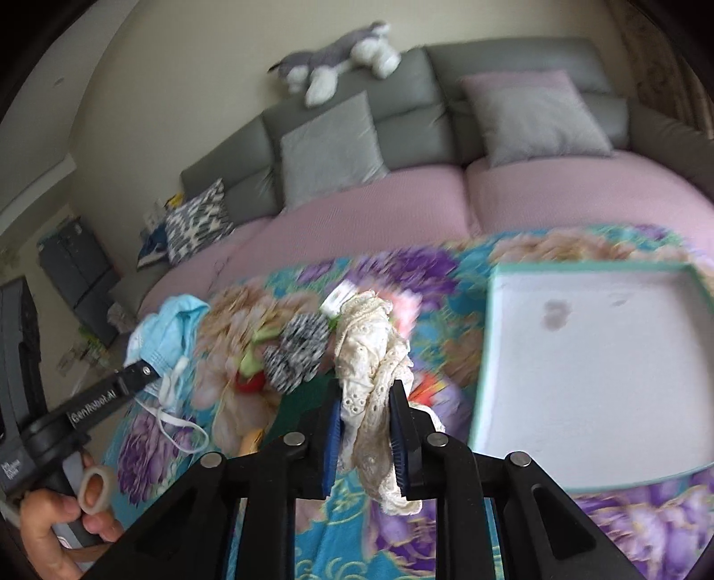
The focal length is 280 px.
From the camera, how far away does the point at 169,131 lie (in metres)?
1.195

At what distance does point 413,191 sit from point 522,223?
0.991ft

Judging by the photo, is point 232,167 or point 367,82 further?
point 232,167

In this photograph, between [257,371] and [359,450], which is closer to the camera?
[359,450]

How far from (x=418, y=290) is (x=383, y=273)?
7.2cm

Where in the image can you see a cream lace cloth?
(371, 357)

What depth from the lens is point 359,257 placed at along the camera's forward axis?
453 millimetres

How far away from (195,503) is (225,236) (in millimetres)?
1249

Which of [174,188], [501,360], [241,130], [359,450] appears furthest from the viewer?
[174,188]

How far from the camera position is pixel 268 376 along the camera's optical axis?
0.240 metres

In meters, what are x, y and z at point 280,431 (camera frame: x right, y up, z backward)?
(-0.072, -0.103, -0.222)

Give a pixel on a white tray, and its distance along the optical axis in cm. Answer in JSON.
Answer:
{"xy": [487, 357], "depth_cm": 20.5}

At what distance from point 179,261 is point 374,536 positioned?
136.2cm

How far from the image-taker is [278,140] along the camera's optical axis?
1.008m

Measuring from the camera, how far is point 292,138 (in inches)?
34.03

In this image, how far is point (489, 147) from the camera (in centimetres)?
57.5

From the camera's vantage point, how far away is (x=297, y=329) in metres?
0.260

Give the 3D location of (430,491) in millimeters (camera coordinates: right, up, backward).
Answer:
(19, -50, -64)

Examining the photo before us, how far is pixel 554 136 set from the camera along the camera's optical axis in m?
0.458

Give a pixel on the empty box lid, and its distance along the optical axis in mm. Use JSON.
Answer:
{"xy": [593, 384], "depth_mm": 157}
